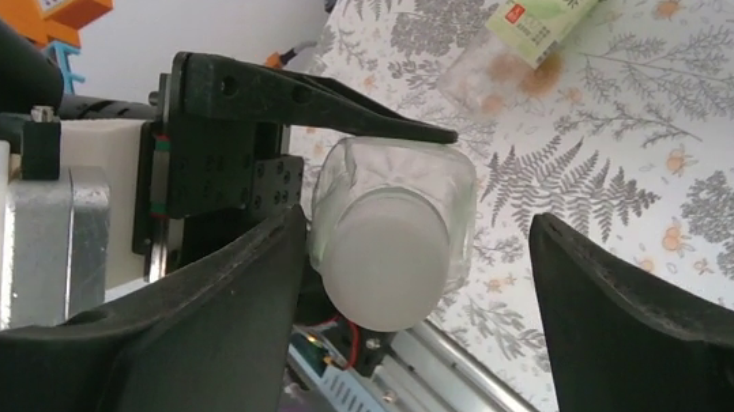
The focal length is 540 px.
Prompt: Looking from the camera, where would a wedge on the bottle at <531, 25> stop it from drifting sideways into the white cap at <383, 269>, right or left?
Response: left

Prompt: As the camera sees it, on which side, left or right, is the bottle at <531, 25> free to be touched without a sideways swipe also catching the white cap at <383, 269>?
Response: right

Prompt: Claim one: the bottle at <531, 25> is bigger than the white cap at <383, 269>. Claim two: the white cap at <383, 269> is bigger than the bottle at <531, 25>. Which claim is false, claim two or claim one?
Response: claim two

